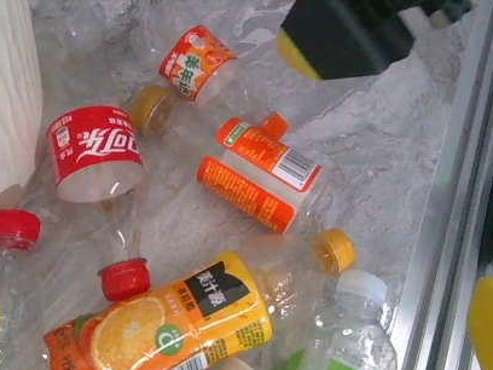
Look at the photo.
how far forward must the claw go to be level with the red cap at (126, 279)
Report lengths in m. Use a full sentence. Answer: To be level with the red cap at (126, 279), the gripper must still advance 0.154 metres.
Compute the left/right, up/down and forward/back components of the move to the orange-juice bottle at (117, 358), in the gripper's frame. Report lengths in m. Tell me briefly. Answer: Shift 0.060 metres left, 0.150 metres down and 0.106 metres forward.
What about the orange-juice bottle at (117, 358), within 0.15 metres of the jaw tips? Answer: no
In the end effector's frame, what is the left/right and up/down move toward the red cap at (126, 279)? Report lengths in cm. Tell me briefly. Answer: You'd move 6.4 centimetres left and 14.0 centimetres down.
